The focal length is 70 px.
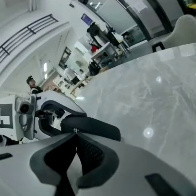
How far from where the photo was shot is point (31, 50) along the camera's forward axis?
55.24 inches

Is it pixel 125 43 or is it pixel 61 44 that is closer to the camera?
pixel 125 43

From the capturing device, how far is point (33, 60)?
6.915 ft

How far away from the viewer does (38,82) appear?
3.77 m

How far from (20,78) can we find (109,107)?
13.247ft

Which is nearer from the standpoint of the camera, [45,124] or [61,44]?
[45,124]

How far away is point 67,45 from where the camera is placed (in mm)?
3229

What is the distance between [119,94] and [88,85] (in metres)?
0.39

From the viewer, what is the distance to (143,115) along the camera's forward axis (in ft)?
0.67

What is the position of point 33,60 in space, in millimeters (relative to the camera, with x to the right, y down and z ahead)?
(-2669, -1688, 2138)

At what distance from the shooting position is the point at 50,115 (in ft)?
0.55

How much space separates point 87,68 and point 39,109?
379.5 centimetres

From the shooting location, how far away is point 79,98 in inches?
23.50

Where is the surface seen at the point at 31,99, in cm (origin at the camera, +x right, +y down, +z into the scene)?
(-13.1, 0.3, 10.7)

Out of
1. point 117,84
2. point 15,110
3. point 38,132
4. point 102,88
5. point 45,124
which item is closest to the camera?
point 15,110

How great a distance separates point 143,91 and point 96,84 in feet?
1.16

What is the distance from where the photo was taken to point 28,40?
4.085 feet
